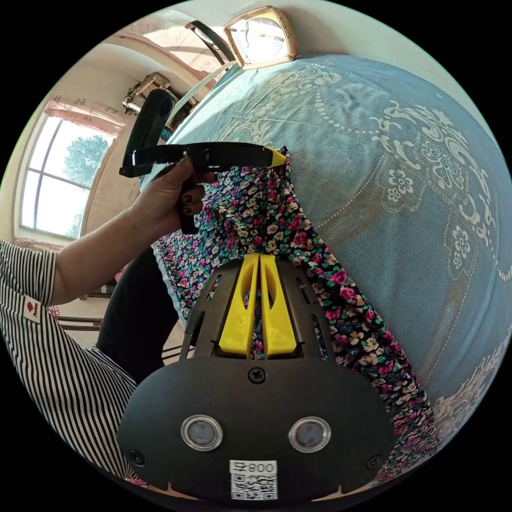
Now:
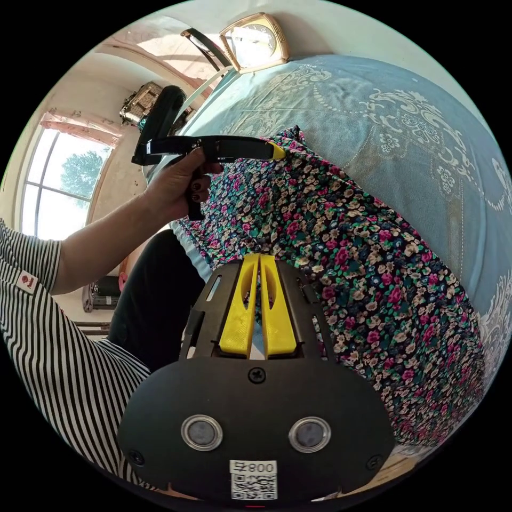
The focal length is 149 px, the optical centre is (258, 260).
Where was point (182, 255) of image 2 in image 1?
[159, 281]
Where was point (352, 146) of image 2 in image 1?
[348, 186]
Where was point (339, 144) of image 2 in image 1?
[332, 179]
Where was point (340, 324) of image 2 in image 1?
hidden
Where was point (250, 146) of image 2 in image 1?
moved
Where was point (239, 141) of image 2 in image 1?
moved
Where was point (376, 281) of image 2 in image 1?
hidden
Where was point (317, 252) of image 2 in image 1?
hidden
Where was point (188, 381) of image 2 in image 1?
on the gripper
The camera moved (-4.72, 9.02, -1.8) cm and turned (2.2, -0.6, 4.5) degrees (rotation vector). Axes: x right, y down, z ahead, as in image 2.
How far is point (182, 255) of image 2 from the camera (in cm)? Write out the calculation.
Match in image 1: (159, 281)
Lens distortion: too large to triangulate
Depth ≈ 33.9 cm
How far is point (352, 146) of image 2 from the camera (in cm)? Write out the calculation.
Match in image 1: (348, 186)
Lens distortion: too large to triangulate
Depth ≈ 17.1 cm
